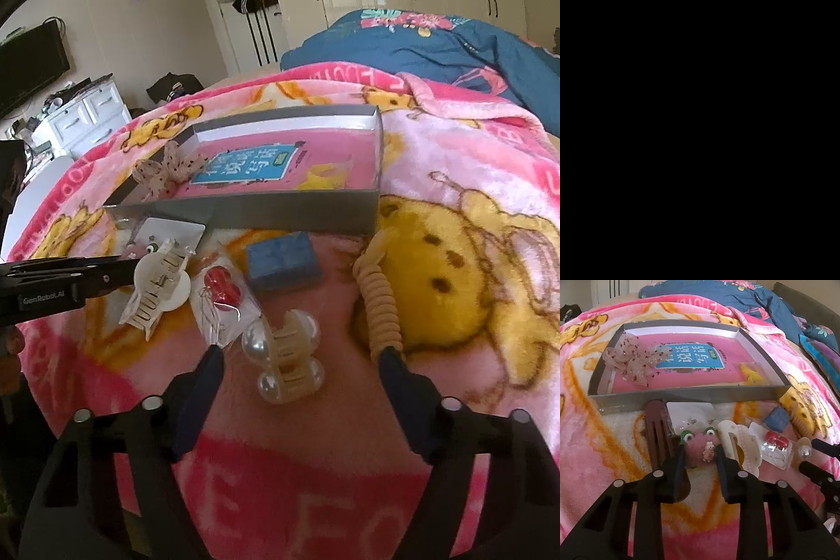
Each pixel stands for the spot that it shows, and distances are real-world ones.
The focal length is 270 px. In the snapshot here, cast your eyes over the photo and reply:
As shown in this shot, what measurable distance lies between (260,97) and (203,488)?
0.652 metres

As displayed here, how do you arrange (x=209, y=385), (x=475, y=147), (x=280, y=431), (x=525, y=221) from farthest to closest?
1. (x=475, y=147)
2. (x=525, y=221)
3. (x=280, y=431)
4. (x=209, y=385)

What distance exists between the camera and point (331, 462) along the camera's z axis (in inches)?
4.00

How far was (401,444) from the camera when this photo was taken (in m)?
0.098

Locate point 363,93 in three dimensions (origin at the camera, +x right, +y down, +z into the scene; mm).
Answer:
(140, -330, 362)

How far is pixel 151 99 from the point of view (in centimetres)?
167.6

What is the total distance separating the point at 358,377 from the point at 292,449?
5.0 centimetres

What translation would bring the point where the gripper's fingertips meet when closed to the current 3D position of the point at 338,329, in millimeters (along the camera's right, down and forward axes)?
(21, -10, 18)

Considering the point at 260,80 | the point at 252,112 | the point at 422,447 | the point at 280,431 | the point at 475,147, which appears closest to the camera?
the point at 422,447

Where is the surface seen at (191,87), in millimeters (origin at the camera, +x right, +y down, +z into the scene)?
(-787, -1608, 1700)

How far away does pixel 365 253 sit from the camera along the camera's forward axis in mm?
162

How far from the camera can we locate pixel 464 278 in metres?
0.140

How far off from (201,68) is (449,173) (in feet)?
10.336

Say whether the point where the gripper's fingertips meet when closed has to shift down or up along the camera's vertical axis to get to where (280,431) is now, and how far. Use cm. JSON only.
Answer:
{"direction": "down", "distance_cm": 3.7}

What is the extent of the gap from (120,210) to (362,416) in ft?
0.977

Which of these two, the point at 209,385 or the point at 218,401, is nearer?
the point at 209,385

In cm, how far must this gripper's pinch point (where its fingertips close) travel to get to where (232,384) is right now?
4.5

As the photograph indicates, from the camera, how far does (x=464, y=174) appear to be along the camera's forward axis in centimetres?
20.4

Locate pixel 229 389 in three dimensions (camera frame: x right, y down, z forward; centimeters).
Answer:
(-2.9, 6.0, 13.6)

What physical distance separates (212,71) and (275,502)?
11.460 feet

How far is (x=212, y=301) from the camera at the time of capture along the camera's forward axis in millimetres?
157

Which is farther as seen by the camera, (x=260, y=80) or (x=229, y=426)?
(x=260, y=80)

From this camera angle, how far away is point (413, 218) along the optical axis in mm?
188

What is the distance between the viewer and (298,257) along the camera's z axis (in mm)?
157

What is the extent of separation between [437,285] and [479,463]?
0.110 meters

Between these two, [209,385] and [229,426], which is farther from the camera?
[229,426]

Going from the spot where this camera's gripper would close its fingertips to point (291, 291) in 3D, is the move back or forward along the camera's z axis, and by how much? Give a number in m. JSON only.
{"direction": "forward", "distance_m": 0.042}
